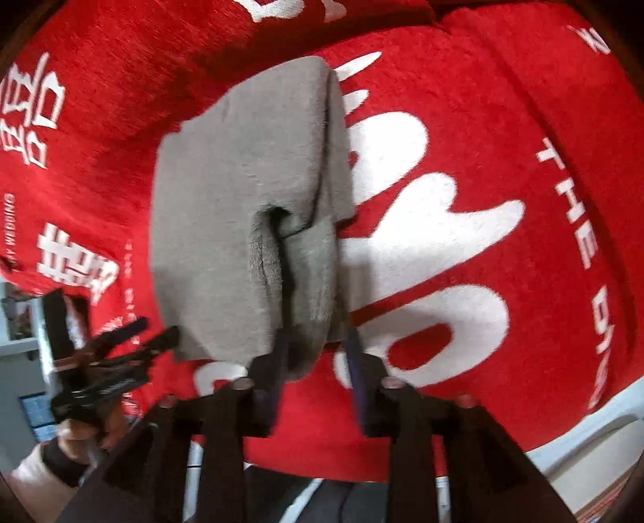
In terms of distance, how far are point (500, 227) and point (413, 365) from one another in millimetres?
110

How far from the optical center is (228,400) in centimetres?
7.1

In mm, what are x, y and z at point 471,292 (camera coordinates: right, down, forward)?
(99, 13, 136)

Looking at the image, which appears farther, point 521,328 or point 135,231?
point 135,231

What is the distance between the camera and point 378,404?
0.075 m

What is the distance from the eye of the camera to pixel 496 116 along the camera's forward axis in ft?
0.411

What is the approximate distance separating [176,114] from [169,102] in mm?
25

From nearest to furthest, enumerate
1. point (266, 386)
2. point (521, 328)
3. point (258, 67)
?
point (266, 386) < point (521, 328) < point (258, 67)

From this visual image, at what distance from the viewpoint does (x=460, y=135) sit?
0.137 metres

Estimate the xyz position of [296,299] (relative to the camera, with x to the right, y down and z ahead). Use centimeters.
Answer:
(-1.3, 1.9, 17.6)

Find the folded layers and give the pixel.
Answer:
[281, 250]

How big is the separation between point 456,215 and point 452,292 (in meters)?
0.051

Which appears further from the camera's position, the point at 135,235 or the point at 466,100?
the point at 135,235

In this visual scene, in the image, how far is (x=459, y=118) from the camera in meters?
0.137

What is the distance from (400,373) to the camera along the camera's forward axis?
0.509 ft

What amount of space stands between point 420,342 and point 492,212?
3.93 inches

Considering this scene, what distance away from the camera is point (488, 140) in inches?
5.04

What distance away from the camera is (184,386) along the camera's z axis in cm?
32.2
